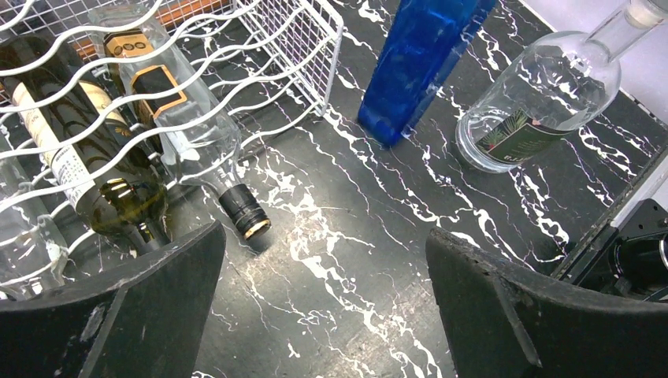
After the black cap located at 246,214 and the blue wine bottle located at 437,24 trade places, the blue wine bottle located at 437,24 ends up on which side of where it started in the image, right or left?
left

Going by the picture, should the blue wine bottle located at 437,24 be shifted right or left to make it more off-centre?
right

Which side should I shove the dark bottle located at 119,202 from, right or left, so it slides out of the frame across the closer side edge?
right

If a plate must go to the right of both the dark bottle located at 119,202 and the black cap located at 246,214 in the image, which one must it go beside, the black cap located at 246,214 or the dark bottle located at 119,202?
the black cap

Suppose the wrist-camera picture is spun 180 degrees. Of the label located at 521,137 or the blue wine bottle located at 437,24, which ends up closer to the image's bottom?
the blue wine bottle

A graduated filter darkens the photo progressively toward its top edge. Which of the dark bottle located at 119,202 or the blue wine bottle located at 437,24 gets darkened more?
the blue wine bottle

